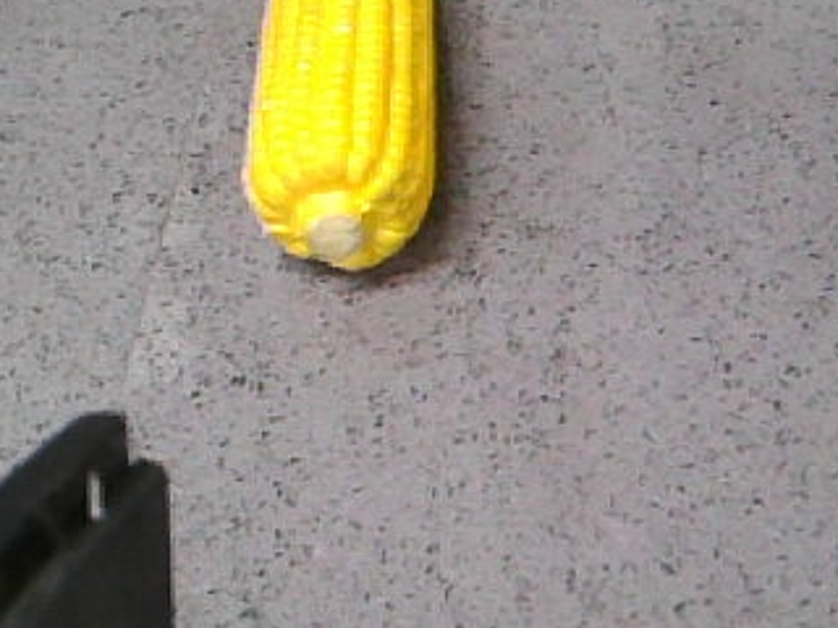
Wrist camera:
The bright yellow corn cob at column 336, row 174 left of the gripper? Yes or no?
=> yes
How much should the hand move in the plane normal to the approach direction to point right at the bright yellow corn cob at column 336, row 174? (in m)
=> left by 0.042 meters, down by 0.046 meters
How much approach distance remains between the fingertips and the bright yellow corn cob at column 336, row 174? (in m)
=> approximately 0.192 meters
